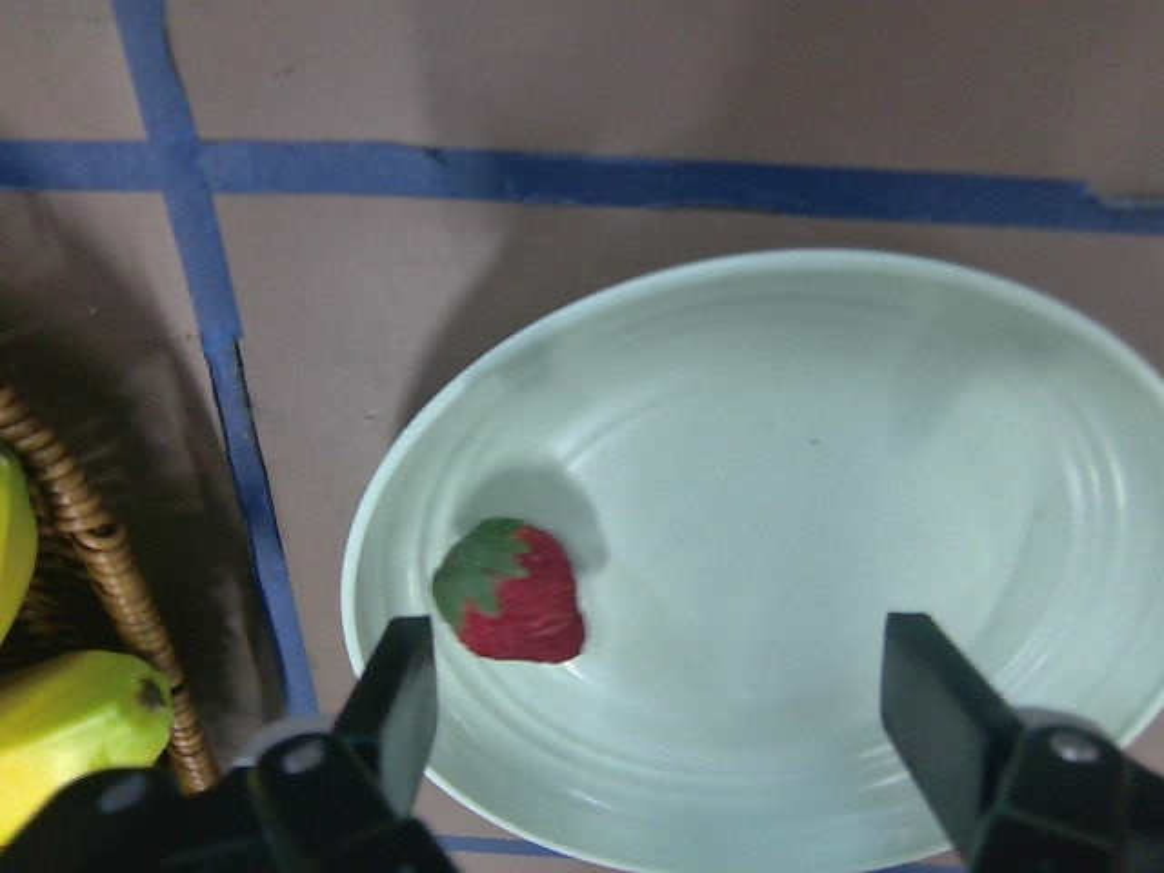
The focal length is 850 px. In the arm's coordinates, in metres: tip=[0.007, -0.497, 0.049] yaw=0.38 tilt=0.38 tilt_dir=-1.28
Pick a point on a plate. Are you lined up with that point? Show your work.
Plate: pixel (773, 450)
Where the gripper would land: (655, 493)
Gap right in the image ~ 0.026 m
Gap up in the image ~ 0.012 m
Image right, in the arm's axes = (cos(yaw), sin(yaw)) = (cos(0.38), sin(0.38)) = (0.929, 0.371)
Image up, in the arm's axes = (-sin(yaw), cos(yaw)) = (-0.371, 0.929)
Move = gap right * image right + gap up * image up = 0.026 * (0.929, 0.371) + 0.012 * (-0.371, 0.929) = (0.020, 0.021) m
New position = tip + move = (0.007, -0.497) + (0.020, 0.021) = (0.027, -0.476) m
Length of the move = sqrt(0.020**2 + 0.021**2) = 0.029 m
Lined up (within 0.02 m)? 0.029 >= 0.02, so no
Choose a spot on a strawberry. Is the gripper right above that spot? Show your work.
Strawberry: pixel (502, 586)
Where the gripper would land: (655, 493)
Gap right in the image ~ -0.035 m
Gap up in the image ~ -0.016 m
Image right, in the arm's axes = (cos(yaw), sin(yaw)) = (cos(0.38), sin(0.38)) = (0.929, 0.371)
Image up, in the arm's axes = (-sin(yaw), cos(yaw)) = (-0.371, 0.929)
Move = gap right * image right + gap up * image up = -0.035 * (0.929, 0.371) + (-0.016) * (-0.371, 0.929) = (-0.027, -0.028) m
New position = tip + move = (0.007, -0.497) + (-0.027, -0.028) = (-0.020, -0.525) m
Length of the move = sqrt((-0.027)**2 + (-0.028)**2) = 0.039 m
Lined up (within 0.02 m)? 0.039 >= 0.02, so no
